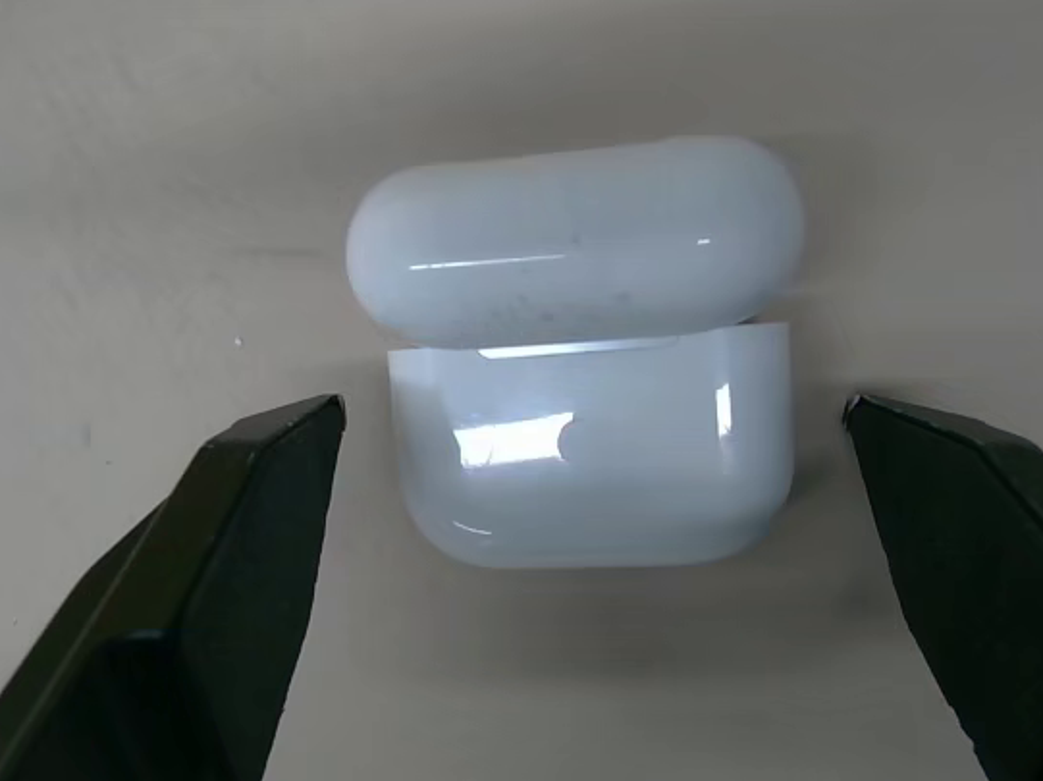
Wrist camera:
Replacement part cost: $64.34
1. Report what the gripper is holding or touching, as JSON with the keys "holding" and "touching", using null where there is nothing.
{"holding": null, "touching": null}
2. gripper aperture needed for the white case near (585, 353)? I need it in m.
0.047
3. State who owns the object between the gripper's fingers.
I can't tell who owns it from the photo.
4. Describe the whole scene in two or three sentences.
A glossy white case with rounded edges and its lid tilted open lies on a plain greyish surface. Two dark gripper fingers reach in from the left and right, with gaps between them and the case. Bright reflections show on the case, and its lid has a few faint smudges.
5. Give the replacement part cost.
The replacement part costs $64.34.
